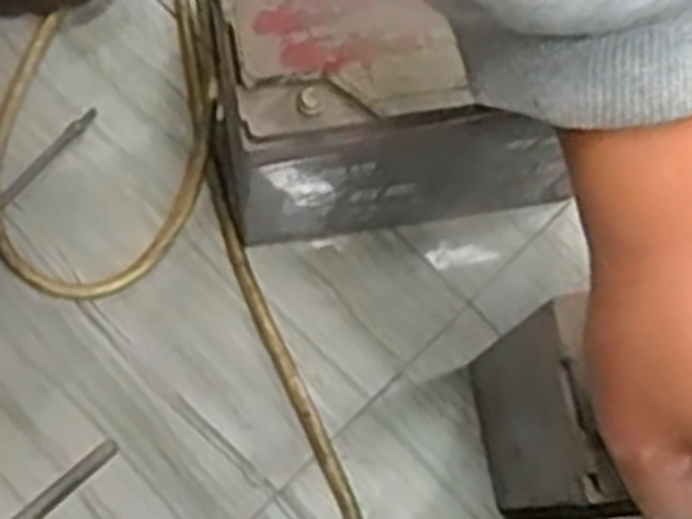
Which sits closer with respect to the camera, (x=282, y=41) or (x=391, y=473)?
(x=282, y=41)

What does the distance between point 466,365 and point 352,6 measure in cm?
21.7

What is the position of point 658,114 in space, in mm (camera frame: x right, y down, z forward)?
(87, -41, 318)

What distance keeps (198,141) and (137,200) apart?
0.152 ft

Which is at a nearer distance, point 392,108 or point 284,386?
point 392,108

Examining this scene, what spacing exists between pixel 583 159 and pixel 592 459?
0.455ft

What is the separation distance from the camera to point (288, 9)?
0.44 metres

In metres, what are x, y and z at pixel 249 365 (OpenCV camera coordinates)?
(-0.050, 0.054, 0.576)

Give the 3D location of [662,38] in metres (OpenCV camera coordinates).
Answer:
(0.086, -0.061, 0.309)

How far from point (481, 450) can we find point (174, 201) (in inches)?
8.08

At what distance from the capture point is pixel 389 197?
54.4 cm

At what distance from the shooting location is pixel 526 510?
0.51 meters

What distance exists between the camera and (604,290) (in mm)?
348

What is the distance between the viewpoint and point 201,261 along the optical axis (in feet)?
1.92

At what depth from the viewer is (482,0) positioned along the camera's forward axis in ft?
0.98

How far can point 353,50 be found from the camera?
1.448 ft

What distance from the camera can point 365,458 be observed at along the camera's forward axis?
570 mm

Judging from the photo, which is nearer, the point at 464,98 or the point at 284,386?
the point at 464,98

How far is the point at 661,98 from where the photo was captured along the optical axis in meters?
0.32

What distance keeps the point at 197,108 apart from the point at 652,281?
32.7 cm

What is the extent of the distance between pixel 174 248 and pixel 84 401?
0.301 feet

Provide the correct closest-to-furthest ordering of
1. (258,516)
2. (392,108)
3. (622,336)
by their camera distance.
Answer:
(622,336) → (392,108) → (258,516)

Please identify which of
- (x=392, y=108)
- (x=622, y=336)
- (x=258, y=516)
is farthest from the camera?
(x=258, y=516)
